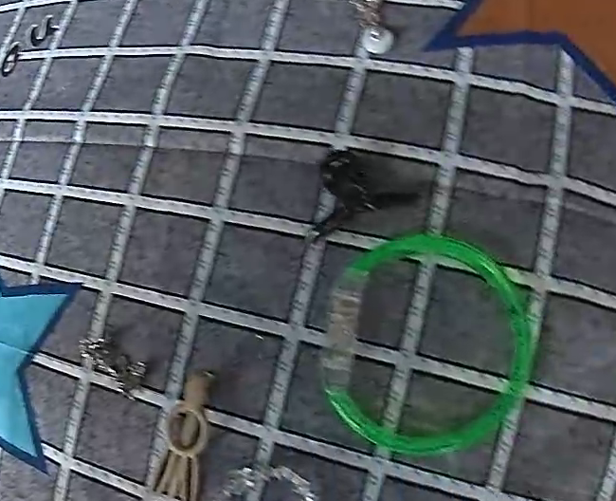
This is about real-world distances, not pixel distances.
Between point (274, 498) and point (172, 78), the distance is 7.5 inches.
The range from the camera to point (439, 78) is 9.2 inches.
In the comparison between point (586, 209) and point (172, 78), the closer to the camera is point (586, 209).
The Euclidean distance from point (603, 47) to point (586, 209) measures 3.1 inches.
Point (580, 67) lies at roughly 8.7 inches from the camera.
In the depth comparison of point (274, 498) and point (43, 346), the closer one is point (274, 498).
